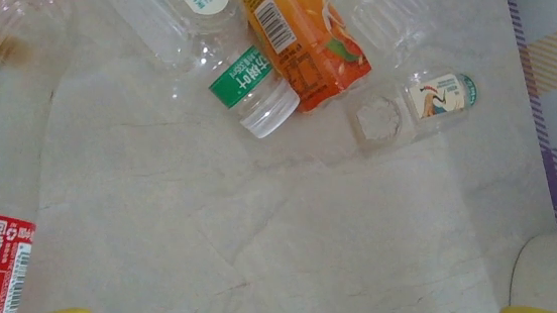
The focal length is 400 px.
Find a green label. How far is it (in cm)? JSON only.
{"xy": [251, 67], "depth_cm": 24.0}
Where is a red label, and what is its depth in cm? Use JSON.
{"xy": [2, 237], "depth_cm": 14.8}
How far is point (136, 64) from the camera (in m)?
0.249
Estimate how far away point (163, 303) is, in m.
0.228
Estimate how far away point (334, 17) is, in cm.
27.3
